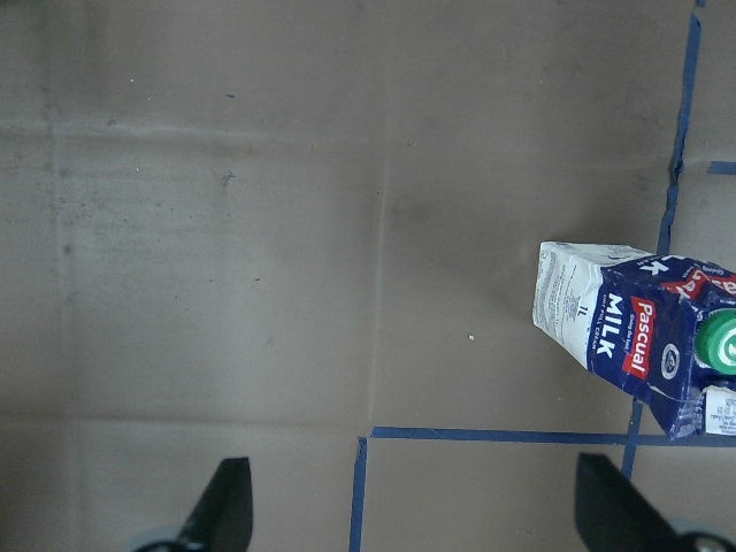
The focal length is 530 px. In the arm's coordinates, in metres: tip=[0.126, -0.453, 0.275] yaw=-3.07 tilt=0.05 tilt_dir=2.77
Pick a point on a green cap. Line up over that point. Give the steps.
Green cap: at (717, 334)
Going straight down, the gripper lands at: (372, 306)
Offset right in the picture ≈ 0.157 m
Offset up in the picture ≈ 0.016 m, after correcting for the viewing angle (in raw pixels, the point is below the landing spot)
Picture right, in the arm's axes = (cos(yaw), sin(yaw)) = (cos(-3.07), sin(-3.07)) = (-0.997, -0.072)
Picture up, in the arm's axes = (-sin(yaw), cos(yaw)) = (0.072, -0.997)
Move = offset right × picture right + offset up × picture up = 0.157 × (-0.997, -0.072) + 0.016 × (0.072, -0.997) = (-0.155, -0.027) m
Goal = tip + move = (0.126, -0.453) + (-0.155, -0.027) = (-0.029, -0.480) m
Distance to move = √((-0.155)² + (-0.027)²) = 0.157 m
Lined up already (within 0.02 m)? 0.157 ≥ 0.02, so no
